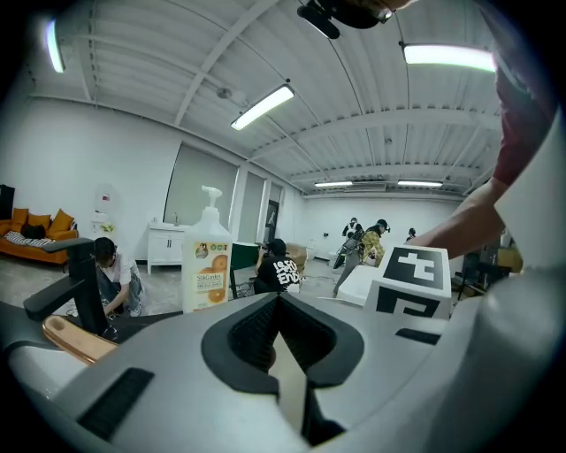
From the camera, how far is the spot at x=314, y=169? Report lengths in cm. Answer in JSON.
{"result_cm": 364.2}

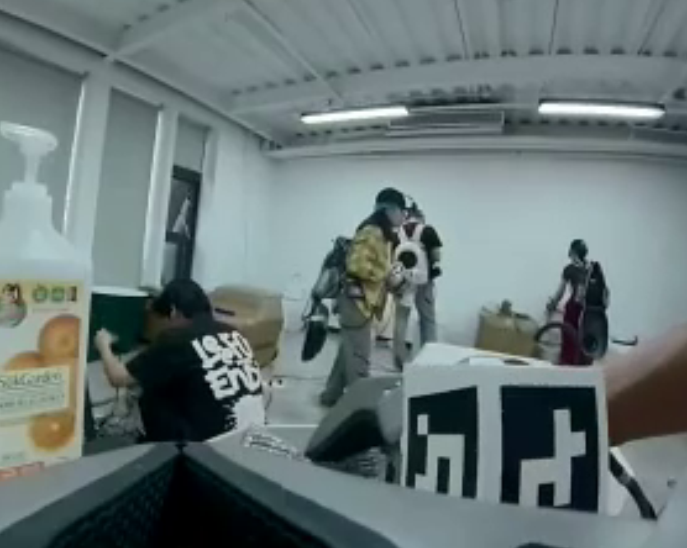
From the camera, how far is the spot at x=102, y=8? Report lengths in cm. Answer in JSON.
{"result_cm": 208.2}

